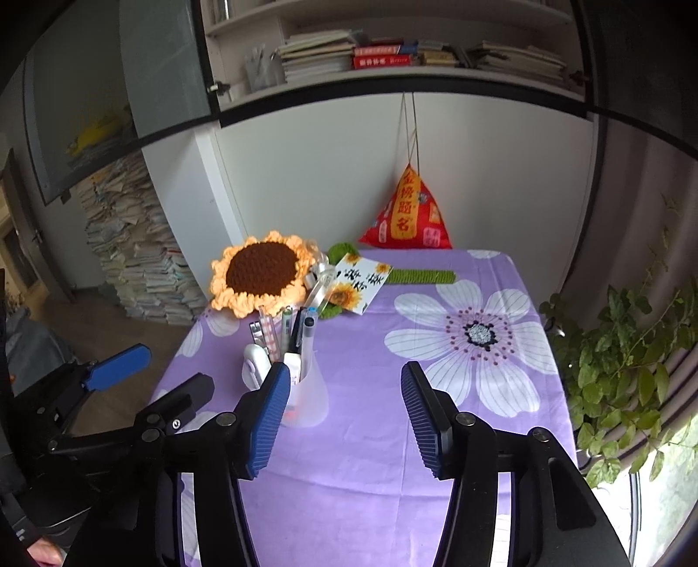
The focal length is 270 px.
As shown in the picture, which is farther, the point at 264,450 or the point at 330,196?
the point at 330,196

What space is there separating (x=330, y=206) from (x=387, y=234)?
0.685 ft

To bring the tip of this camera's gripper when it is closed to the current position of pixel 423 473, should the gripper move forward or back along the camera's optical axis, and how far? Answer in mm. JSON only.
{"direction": "forward", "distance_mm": 93}

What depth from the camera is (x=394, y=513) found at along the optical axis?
19.5 cm

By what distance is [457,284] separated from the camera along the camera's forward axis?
1.398 feet

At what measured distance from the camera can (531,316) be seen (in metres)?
0.344

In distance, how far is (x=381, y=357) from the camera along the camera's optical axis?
34.4 centimetres

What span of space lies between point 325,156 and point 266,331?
51.9 cm

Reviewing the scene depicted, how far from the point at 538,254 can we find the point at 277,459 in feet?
2.786

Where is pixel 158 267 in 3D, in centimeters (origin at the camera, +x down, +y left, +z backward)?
(-14.0, 85.4, -100.0)

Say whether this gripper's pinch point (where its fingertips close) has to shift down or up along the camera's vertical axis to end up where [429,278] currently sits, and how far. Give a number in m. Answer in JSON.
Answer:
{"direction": "up", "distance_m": 0.069}

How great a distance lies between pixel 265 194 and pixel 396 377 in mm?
614

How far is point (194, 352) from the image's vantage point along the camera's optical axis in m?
0.390

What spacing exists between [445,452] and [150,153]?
2.988 ft

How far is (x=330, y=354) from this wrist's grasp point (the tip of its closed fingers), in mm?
234

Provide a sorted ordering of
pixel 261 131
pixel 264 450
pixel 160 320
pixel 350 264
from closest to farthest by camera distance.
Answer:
pixel 264 450 → pixel 350 264 → pixel 261 131 → pixel 160 320

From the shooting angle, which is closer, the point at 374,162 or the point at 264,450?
the point at 264,450

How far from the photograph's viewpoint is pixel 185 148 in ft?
1.791

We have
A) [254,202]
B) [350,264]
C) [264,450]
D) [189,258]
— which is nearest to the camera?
[264,450]

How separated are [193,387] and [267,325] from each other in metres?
0.141

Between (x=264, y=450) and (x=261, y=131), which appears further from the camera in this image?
(x=261, y=131)

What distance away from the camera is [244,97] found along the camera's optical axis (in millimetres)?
520

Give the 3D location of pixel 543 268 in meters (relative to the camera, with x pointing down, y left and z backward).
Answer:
(-0.095, -0.640, -0.699)

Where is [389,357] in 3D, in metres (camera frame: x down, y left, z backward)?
(0.077, -0.056, -0.341)

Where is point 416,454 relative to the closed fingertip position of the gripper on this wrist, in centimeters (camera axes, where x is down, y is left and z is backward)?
(12.7, -7.2, -11.0)

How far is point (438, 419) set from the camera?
0.075 meters

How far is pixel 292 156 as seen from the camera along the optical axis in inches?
24.06
